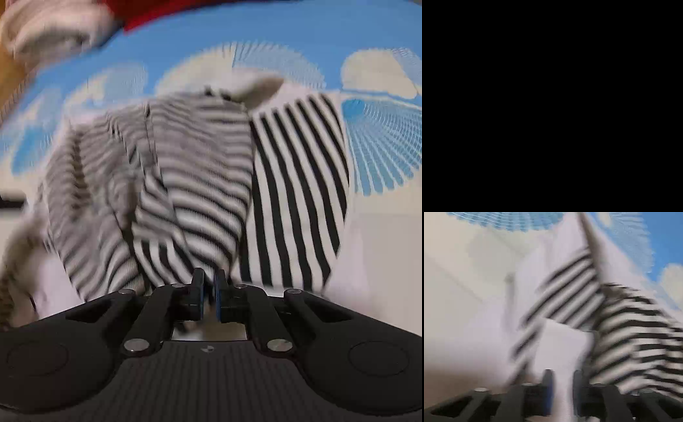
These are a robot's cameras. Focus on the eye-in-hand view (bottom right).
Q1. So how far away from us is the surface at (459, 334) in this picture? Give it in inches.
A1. 8.0 in

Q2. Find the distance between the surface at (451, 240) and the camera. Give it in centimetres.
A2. 22.2 cm

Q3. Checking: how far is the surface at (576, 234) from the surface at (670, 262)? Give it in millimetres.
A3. 228 mm

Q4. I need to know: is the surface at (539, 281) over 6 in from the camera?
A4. yes

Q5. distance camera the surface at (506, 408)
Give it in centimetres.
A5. 8.0 cm

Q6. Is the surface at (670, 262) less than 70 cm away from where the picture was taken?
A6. yes

